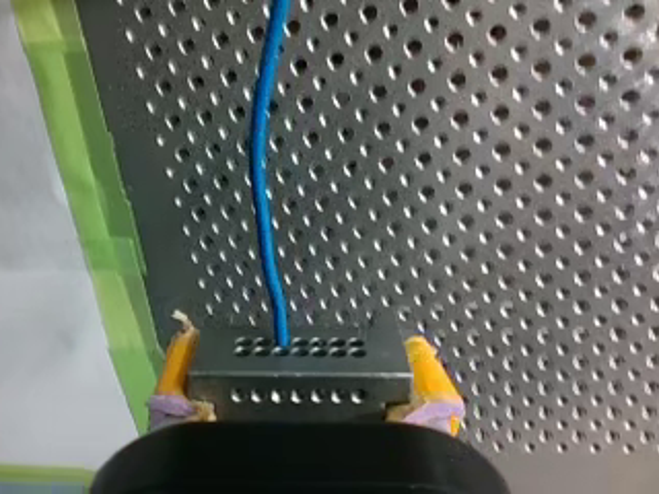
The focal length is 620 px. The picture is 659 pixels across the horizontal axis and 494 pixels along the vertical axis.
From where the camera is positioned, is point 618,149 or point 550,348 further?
point 550,348

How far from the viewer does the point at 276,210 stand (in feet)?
1.225

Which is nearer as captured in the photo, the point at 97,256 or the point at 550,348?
the point at 550,348

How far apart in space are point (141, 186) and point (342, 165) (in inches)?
5.07

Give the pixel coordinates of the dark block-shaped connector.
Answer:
(297, 381)

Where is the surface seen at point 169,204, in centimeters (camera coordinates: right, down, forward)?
(-10.0, -2.7, 38.4)

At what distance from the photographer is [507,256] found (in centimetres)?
36.3

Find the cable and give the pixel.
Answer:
(260,175)

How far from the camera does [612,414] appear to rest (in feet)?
1.318

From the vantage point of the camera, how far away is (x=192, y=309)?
0.419 m

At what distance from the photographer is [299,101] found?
343 millimetres

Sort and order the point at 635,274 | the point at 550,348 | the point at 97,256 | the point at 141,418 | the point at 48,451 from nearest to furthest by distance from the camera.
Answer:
the point at 635,274
the point at 550,348
the point at 97,256
the point at 141,418
the point at 48,451

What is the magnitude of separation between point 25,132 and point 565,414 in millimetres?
386

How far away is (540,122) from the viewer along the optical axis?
1.070 feet

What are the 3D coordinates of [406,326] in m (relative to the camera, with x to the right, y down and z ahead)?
(0.049, 0.050, 0.395)

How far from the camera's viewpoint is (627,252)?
349 millimetres

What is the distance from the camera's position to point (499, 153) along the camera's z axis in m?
0.340

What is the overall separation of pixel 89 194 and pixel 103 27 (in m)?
0.105

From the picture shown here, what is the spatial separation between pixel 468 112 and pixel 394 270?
10.3 cm
